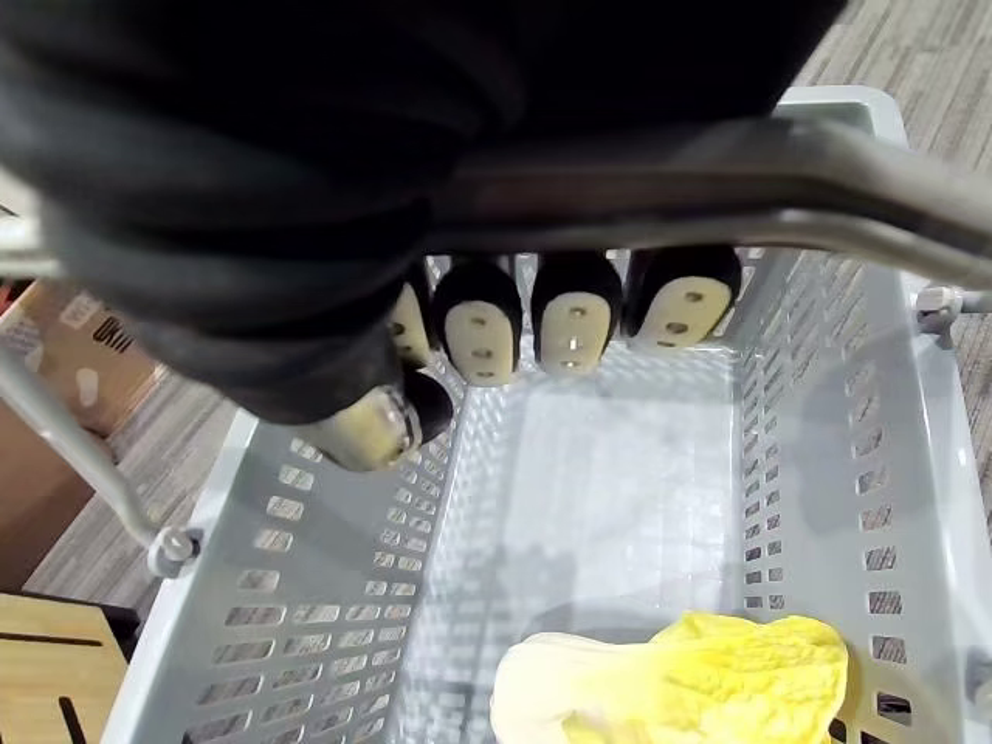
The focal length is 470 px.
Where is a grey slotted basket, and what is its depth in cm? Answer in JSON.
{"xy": [648, 510], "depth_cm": 33.7}
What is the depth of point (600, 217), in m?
0.069
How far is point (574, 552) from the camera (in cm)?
33.8
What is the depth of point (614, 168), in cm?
6.3
